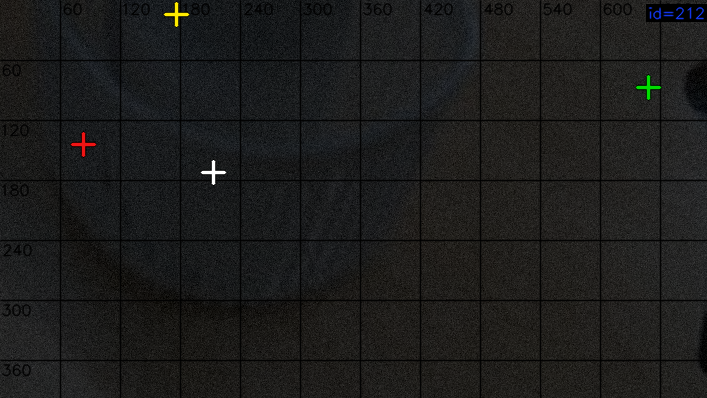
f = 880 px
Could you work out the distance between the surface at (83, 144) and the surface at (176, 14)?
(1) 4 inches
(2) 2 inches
2

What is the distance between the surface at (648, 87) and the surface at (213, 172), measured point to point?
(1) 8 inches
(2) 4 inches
1

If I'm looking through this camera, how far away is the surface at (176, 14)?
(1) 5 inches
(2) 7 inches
2

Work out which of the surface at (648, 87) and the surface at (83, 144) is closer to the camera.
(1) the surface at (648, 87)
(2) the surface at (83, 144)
2

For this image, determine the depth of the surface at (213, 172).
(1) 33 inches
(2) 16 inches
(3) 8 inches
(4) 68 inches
3

